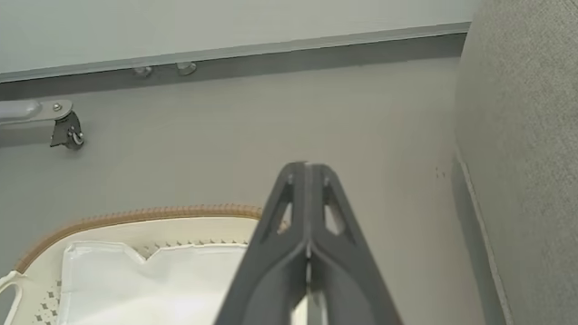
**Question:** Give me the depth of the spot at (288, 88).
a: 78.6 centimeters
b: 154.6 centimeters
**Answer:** a

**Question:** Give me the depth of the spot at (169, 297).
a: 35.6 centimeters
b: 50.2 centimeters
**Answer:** b

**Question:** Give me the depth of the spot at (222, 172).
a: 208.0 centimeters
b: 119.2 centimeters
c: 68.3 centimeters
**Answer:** c

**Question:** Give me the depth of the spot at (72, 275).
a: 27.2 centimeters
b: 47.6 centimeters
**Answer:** b

